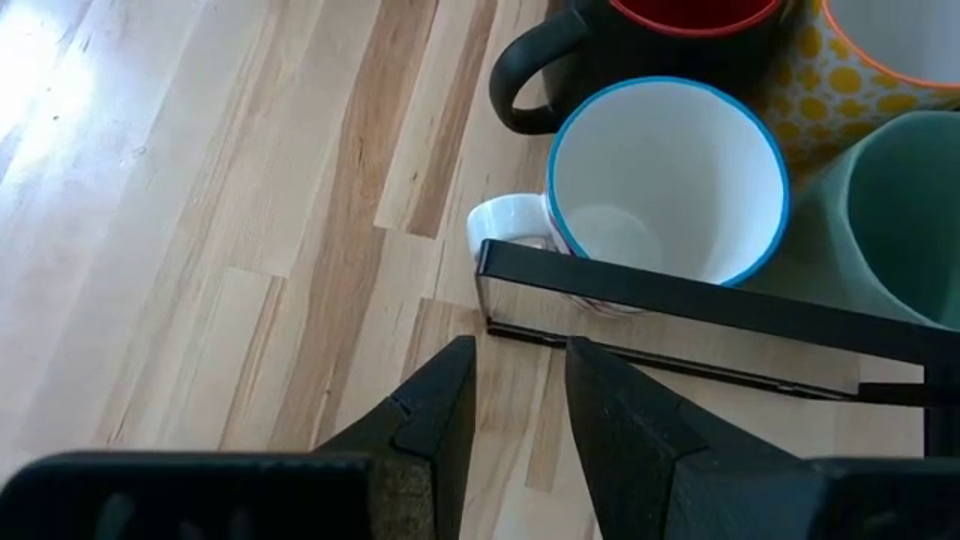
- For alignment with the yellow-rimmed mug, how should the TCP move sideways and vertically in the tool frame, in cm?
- 13.9 cm to the right and 6.8 cm up should do it.
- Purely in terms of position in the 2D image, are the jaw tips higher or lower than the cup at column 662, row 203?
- The jaw tips are lower in the 2D image.
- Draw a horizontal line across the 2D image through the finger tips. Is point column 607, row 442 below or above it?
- In the 2D image, point column 607, row 442 is below the finger tips.
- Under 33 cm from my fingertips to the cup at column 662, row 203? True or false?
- true
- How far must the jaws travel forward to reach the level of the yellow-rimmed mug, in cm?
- Roughly 10.7 cm.
